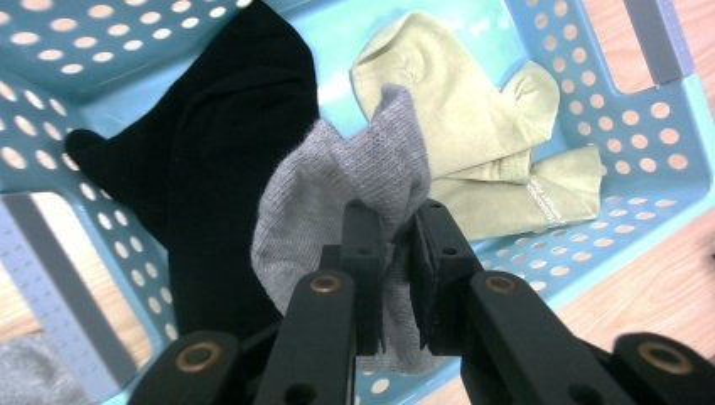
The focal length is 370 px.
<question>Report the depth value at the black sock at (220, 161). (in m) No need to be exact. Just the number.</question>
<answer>0.20</answer>
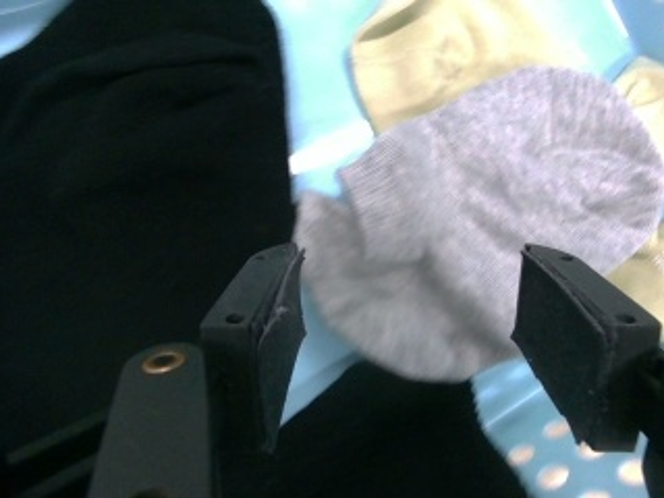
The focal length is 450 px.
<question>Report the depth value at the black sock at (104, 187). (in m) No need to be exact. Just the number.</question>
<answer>0.13</answer>
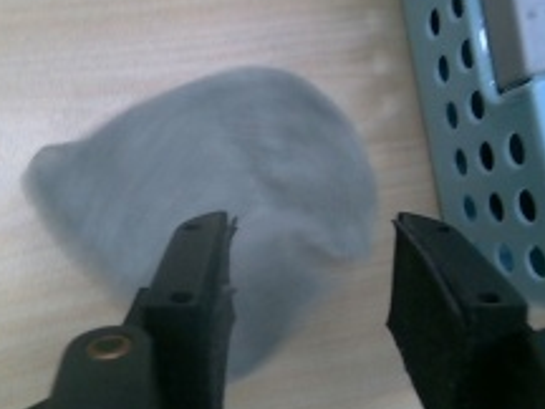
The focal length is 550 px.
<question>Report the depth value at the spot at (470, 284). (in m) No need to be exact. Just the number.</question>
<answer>0.08</answer>
